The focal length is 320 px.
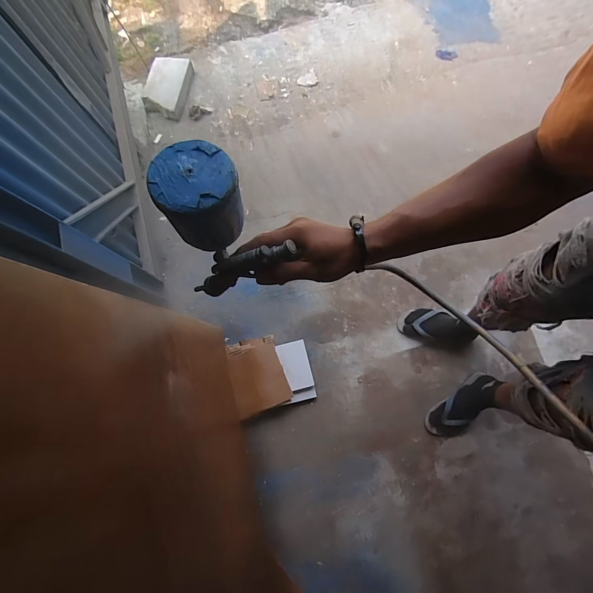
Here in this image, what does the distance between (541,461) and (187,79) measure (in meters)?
2.382

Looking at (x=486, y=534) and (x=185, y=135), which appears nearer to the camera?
(x=486, y=534)

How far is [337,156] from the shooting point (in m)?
1.466

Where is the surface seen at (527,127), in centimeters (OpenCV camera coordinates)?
(100.0, -73.0, 139.5)

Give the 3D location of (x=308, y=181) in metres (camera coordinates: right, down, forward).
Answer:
(0.052, -0.499, 1.400)

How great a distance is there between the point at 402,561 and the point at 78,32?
81.05 inches

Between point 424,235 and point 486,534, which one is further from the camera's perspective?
point 486,534

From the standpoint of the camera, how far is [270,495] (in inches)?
40.01

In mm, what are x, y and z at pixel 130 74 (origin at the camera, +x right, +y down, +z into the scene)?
(-973, -1302, 1891)

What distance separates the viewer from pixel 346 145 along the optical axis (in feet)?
4.934

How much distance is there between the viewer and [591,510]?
991 millimetres

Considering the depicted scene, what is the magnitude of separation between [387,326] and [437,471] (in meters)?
0.476

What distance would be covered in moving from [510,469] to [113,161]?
1.671m

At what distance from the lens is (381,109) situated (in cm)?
163.3

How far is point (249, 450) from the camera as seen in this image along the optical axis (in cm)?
104.9

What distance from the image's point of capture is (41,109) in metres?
0.808

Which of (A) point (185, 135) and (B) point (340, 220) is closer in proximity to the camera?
(B) point (340, 220)

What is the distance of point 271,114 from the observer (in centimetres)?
171.7

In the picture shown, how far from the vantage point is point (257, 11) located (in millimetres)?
2010

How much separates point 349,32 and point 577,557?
2.490 metres

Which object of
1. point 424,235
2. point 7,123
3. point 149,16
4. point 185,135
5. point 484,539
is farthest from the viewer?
point 149,16

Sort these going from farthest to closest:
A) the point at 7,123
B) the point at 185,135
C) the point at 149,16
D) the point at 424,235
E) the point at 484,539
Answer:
the point at 149,16 → the point at 185,135 → the point at 484,539 → the point at 7,123 → the point at 424,235

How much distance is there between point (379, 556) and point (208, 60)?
8.110 feet
